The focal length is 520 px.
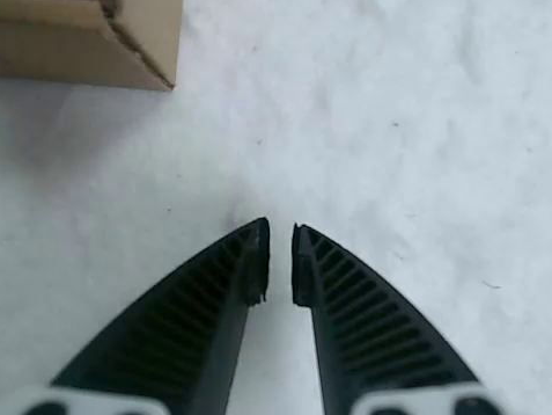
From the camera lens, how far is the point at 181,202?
168mm

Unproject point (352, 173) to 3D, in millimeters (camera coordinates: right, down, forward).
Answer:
(25, -11, 172)

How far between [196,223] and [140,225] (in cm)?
1.7

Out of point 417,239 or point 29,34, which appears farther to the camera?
point 417,239

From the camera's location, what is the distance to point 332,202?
0.171 m

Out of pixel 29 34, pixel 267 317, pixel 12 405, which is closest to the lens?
pixel 12 405

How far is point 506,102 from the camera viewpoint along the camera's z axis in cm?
17.4

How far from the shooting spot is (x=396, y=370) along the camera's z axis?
3.58 inches

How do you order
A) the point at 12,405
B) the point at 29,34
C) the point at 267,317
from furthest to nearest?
the point at 267,317 → the point at 29,34 → the point at 12,405

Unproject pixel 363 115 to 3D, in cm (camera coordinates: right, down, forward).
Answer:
(3.0, -3.1, 17.3)

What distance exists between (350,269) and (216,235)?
0.058m

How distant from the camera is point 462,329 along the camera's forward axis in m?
0.170

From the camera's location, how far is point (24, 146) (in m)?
0.169

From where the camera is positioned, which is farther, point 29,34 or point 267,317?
point 267,317

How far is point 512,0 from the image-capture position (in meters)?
0.177

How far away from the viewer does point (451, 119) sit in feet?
0.570

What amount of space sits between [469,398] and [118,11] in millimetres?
97

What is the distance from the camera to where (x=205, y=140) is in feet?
0.557

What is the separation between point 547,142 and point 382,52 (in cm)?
6.4

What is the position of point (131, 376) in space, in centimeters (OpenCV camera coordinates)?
(-2.4, 2.8, 9.1)

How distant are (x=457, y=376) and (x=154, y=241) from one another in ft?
0.346

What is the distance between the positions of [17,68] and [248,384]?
0.379ft

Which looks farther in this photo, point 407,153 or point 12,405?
point 407,153
